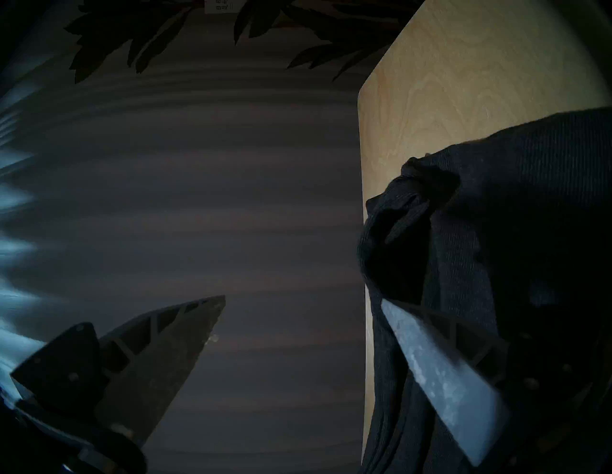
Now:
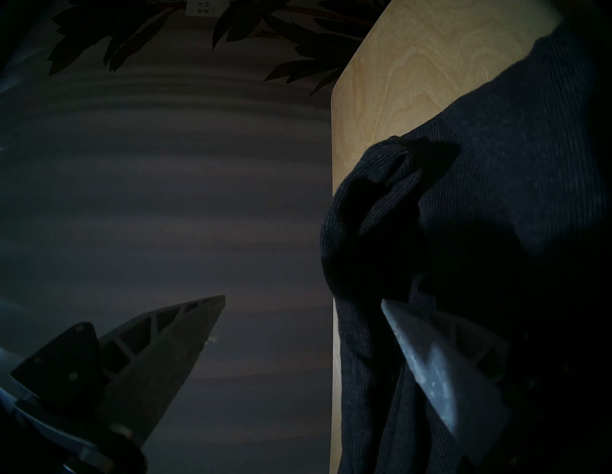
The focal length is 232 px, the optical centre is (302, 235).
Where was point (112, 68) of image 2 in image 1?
[138, 70]
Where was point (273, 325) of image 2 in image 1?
[309, 301]
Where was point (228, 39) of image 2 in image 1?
[251, 34]
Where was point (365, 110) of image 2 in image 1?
[390, 122]
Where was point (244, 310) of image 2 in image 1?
[282, 288]
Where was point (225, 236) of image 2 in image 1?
[262, 222]
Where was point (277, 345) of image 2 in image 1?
[313, 319]
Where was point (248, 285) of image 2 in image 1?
[284, 266]
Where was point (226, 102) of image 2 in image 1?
[252, 93]
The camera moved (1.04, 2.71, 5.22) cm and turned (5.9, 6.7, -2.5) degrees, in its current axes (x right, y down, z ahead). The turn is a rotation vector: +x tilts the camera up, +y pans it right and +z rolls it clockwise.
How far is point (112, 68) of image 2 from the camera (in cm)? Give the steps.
In image 1: (138, 70)
Lens distortion: too large to triangulate
Estimated depth ≈ 59.0 cm
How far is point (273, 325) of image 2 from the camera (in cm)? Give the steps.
In image 1: (309, 301)
Lens distortion: small
Without the rotation = (309, 301) rotated by (-5.9, -6.7, 2.5) degrees = (278, 328)
Shift in x = 278 - 273 = 5 px, too small to triangulate
Estimated depth ≈ 76.7 cm
